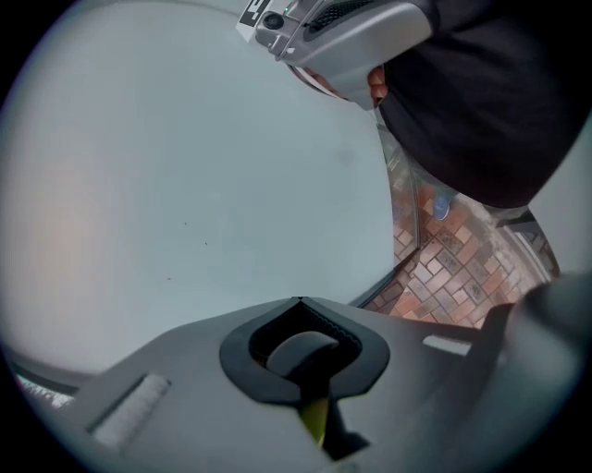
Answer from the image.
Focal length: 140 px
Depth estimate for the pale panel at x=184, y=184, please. 11.7 centimetres
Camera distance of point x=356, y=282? 37.0 centimetres
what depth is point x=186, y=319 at 12.3 centimetres
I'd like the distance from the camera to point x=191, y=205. 12.5 centimetres
